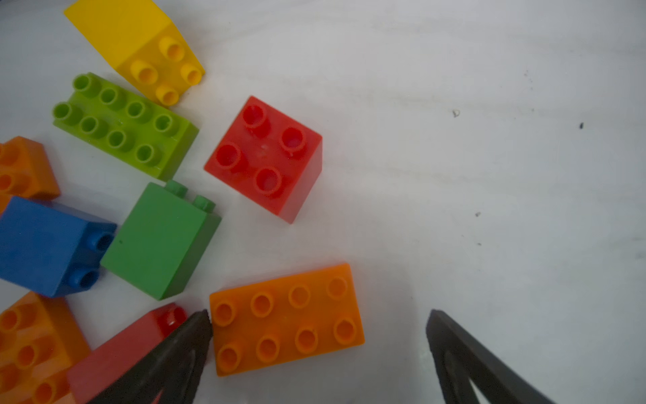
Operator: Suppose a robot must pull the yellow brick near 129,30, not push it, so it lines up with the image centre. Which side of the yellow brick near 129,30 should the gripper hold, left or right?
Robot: right
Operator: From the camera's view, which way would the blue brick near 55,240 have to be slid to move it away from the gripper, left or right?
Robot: left
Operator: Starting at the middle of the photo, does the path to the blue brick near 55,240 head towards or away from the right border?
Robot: away from
